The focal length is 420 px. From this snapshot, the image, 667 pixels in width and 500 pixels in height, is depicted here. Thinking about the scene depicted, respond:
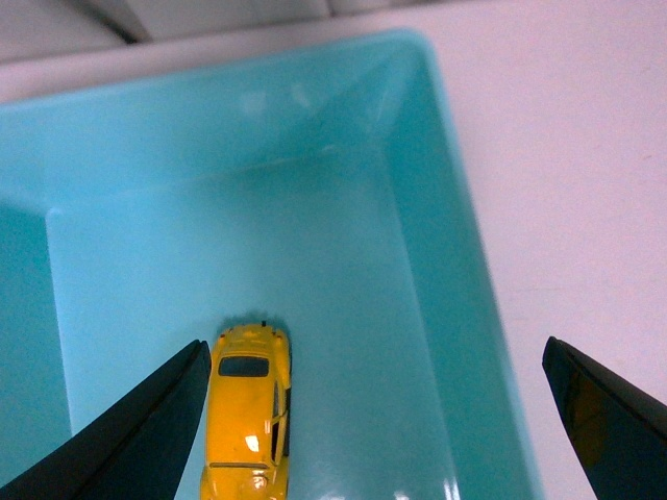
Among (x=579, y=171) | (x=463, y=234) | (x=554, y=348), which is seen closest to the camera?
(x=554, y=348)

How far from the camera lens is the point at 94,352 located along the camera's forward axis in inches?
9.75

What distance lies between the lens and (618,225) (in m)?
0.26

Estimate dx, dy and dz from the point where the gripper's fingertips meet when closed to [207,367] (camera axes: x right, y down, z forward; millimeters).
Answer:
(-40, 6, 1)

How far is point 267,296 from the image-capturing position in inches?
9.90

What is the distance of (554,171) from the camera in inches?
10.43

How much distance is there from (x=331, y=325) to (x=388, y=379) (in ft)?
0.15

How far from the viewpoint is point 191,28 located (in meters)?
0.27

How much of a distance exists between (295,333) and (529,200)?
16.9 cm

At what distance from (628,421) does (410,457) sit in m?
0.19

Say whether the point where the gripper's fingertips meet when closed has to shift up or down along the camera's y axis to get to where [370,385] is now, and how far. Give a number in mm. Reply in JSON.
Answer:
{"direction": "down", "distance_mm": 55}

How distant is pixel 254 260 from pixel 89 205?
111 mm

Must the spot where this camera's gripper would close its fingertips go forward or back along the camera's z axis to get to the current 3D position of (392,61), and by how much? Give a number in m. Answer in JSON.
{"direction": "forward", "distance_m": 0.068}

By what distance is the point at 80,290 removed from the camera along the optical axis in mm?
252

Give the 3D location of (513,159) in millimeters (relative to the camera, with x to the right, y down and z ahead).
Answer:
(115, -62, 265)

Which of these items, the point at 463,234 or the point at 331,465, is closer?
the point at 463,234

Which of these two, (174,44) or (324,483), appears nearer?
(324,483)

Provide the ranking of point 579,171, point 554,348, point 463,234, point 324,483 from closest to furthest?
point 554,348 → point 463,234 → point 324,483 → point 579,171

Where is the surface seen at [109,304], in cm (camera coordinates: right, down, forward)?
(-13.6, 3.0, 25.1)

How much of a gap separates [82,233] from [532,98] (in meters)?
0.30

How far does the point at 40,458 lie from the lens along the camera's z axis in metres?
0.21

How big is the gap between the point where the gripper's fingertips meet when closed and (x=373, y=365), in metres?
0.15

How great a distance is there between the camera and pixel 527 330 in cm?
25.3

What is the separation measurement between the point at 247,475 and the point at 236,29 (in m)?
0.27

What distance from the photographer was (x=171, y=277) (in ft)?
0.83

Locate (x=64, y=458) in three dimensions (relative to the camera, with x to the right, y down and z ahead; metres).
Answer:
(-0.042, 0.032, 0.064)

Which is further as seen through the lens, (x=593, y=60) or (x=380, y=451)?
(x=593, y=60)
